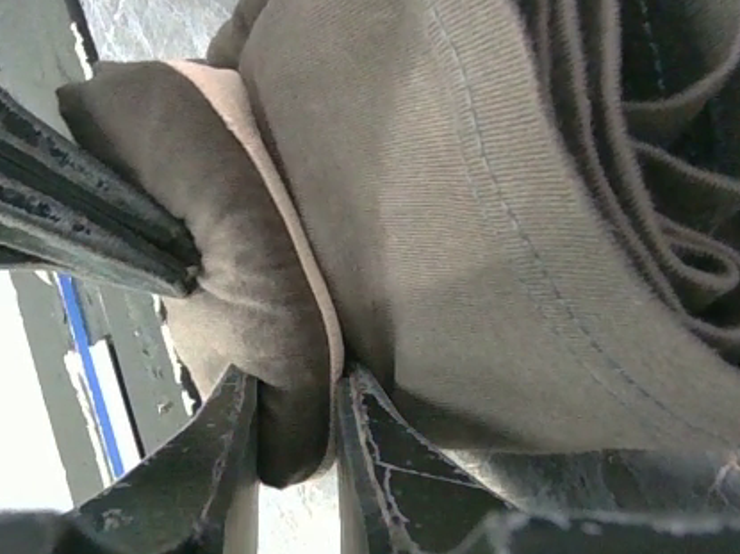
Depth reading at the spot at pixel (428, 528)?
7.2 cm
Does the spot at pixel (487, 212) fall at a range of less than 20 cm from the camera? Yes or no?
Yes
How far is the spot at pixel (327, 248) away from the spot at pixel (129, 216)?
3.5 cm
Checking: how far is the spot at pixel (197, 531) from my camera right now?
6.8 cm
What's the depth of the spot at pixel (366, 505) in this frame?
8.1 cm
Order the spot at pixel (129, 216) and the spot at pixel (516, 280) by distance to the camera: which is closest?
The spot at pixel (516, 280)
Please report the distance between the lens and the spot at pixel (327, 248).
13.1 cm
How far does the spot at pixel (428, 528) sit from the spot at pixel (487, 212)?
3.9 cm
